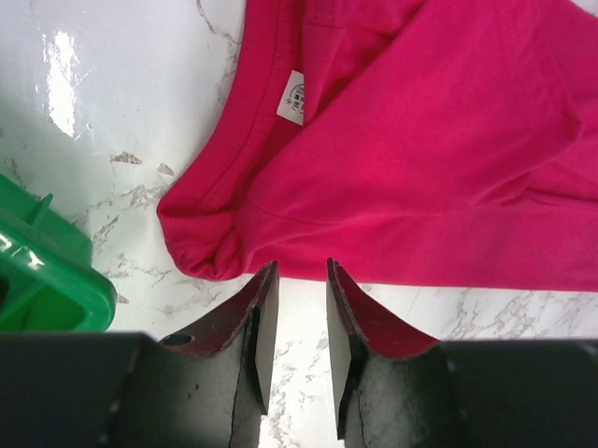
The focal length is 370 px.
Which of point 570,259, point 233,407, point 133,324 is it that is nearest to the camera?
point 233,407

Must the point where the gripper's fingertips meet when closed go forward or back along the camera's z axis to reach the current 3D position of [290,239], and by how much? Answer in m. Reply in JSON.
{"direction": "forward", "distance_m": 0.084}

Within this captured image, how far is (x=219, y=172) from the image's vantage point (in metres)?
0.21

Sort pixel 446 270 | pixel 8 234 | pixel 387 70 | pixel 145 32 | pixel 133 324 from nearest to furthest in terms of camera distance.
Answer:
1. pixel 8 234
2. pixel 145 32
3. pixel 387 70
4. pixel 133 324
5. pixel 446 270

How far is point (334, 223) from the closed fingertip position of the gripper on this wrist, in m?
0.08

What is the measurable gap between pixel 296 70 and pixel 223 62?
0.04m

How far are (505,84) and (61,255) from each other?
269 millimetres

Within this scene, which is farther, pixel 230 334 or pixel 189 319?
pixel 189 319

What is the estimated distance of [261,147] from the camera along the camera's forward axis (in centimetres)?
20.6

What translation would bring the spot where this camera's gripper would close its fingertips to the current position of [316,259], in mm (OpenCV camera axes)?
(10, 4, 102)

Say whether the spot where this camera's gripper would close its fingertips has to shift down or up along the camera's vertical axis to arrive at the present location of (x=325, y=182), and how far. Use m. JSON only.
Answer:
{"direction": "up", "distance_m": 0.044}

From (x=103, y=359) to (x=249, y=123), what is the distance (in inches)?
7.05

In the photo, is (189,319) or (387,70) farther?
(189,319)

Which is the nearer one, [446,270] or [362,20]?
[362,20]

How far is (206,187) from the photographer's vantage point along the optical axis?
0.684ft

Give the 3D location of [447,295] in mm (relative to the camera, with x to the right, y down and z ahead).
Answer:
(133, 65, 341)

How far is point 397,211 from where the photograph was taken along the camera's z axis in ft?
0.82

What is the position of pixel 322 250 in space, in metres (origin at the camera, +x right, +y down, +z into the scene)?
(0.012, 0.017, 0.247)

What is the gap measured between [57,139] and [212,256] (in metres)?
0.10

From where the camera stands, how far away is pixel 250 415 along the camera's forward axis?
81mm

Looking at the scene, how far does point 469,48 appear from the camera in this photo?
0.22 m

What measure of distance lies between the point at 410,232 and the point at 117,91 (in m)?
0.20

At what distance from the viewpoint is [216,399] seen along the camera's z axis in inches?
2.12

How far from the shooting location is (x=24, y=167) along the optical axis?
0.578 feet

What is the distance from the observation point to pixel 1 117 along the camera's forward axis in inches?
6.46

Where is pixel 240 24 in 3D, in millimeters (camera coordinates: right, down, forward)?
(-32, -100, 180)

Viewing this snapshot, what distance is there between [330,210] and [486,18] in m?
0.15
